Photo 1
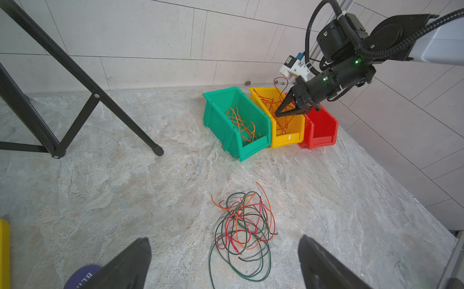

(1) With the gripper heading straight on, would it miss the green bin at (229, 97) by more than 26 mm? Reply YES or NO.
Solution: NO
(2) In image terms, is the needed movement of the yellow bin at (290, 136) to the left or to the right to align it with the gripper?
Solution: left
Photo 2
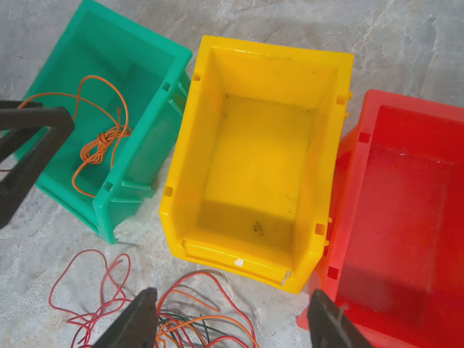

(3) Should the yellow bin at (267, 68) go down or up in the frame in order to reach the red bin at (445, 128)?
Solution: down
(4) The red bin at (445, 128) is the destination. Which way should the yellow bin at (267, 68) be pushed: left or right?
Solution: right
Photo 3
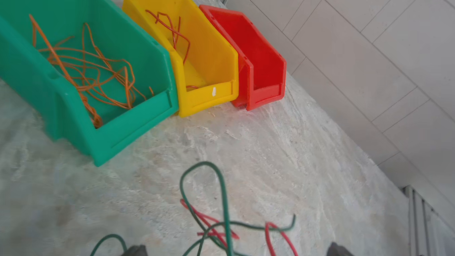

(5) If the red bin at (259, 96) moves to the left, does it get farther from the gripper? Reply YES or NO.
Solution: NO
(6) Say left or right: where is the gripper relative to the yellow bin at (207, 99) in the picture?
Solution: right
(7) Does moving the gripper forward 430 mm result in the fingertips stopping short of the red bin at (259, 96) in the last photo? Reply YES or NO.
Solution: NO
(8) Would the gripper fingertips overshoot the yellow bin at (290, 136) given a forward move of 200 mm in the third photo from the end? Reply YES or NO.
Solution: NO
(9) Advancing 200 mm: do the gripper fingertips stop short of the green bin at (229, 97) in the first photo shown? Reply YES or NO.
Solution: YES
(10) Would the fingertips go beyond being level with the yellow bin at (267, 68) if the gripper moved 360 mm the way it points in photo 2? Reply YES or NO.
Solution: YES
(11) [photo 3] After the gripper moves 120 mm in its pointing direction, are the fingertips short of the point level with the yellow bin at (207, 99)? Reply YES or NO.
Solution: YES
